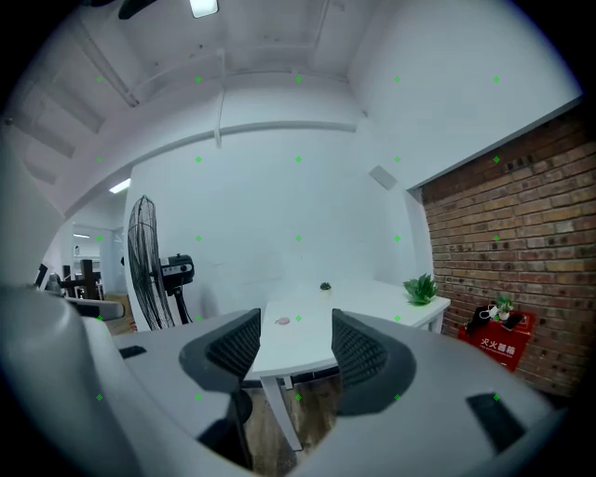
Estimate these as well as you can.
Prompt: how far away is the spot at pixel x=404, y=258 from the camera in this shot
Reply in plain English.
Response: The distance from the camera to the spot at pixel x=404, y=258 is 37.7 in.

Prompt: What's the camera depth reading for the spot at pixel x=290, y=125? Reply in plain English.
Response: The spot at pixel x=290, y=125 is at a depth of 38.0 in.

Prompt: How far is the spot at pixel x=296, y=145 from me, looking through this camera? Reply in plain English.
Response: The spot at pixel x=296, y=145 is at a depth of 38.7 in.

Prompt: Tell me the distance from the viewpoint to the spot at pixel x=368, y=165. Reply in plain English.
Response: In this image, the depth of the spot at pixel x=368, y=165 is roughly 39.9 in.

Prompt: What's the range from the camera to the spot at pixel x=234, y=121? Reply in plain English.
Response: From the look of it, the spot at pixel x=234, y=121 is 34.4 in from the camera.

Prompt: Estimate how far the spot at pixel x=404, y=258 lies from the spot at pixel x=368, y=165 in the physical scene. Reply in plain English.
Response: The spot at pixel x=368, y=165 and the spot at pixel x=404, y=258 sit about 32.0 in from each other.

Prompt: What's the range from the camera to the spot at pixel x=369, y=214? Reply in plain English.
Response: Relative to the camera, the spot at pixel x=369, y=214 sits at a depth of 39.9 in.

